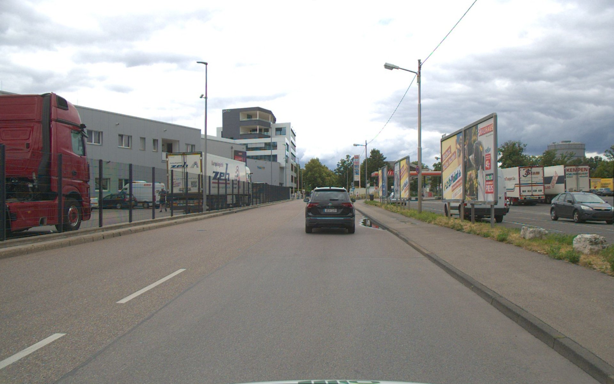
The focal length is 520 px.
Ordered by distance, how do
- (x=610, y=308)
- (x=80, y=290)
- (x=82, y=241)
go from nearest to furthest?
1. (x=610, y=308)
2. (x=80, y=290)
3. (x=82, y=241)

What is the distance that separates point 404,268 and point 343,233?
8.28m

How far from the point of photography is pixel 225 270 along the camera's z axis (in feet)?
32.4

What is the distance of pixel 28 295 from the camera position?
7.44 meters

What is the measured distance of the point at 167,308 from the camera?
677 centimetres

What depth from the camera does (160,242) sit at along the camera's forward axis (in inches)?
595

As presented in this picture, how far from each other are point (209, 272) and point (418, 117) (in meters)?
21.5

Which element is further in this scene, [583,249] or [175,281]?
[583,249]

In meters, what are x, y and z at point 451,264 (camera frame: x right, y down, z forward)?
(2.77, 1.43, 10.26)

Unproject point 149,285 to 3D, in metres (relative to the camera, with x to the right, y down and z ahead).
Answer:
(-2.61, 1.48, 8.31)

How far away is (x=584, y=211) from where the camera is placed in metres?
24.7

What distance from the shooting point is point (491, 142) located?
55.0 feet

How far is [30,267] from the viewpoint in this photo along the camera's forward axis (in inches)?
393

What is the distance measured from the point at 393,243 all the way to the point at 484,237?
8.45ft

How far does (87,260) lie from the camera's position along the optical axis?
11.0 meters

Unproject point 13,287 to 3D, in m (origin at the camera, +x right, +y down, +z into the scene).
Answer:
(-4.58, 1.44, 7.92)

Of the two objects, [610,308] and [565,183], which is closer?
[610,308]

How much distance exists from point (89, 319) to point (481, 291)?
554cm

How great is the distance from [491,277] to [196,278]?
5.09 metres

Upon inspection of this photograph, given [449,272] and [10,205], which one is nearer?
[449,272]

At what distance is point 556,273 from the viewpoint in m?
8.51

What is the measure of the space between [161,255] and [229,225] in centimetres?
1131

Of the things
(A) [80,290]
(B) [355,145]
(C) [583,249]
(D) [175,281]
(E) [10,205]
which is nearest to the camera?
(A) [80,290]
